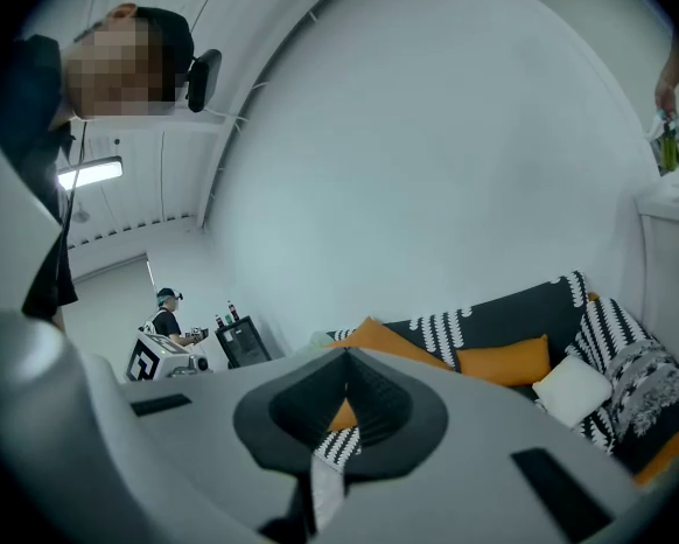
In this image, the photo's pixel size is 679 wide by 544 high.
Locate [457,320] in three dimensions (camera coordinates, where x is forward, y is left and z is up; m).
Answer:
(0.685, -0.530, -0.224)

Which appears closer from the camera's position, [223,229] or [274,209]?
[274,209]

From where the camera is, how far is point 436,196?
64.4cm

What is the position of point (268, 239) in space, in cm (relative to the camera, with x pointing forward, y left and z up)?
(150.3, 62.9, 28.1)

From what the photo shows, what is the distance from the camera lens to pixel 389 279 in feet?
2.970

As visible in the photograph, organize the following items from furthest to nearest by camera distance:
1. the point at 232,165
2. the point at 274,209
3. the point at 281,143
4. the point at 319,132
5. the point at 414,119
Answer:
the point at 232,165 > the point at 274,209 > the point at 281,143 > the point at 319,132 > the point at 414,119

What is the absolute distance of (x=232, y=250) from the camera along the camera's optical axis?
2099mm

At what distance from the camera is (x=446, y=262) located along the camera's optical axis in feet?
2.301

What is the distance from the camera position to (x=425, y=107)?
0.532 m

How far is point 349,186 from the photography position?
0.885 meters

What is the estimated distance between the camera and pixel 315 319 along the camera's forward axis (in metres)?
1.423

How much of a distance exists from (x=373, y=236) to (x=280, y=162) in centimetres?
92.3

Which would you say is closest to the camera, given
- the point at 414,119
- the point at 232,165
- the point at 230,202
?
the point at 414,119

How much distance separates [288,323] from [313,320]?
43.6 centimetres

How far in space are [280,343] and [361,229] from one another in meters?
1.776

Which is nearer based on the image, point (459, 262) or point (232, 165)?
point (459, 262)

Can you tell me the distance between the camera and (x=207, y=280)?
2367 millimetres

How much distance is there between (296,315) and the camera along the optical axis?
158.5 centimetres

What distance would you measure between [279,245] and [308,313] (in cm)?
61.3

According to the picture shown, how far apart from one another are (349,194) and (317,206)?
24.5 cm

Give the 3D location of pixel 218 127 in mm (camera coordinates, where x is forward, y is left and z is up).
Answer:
(1197, 1169, 1339)

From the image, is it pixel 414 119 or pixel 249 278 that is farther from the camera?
pixel 249 278

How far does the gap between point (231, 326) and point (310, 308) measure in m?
0.981
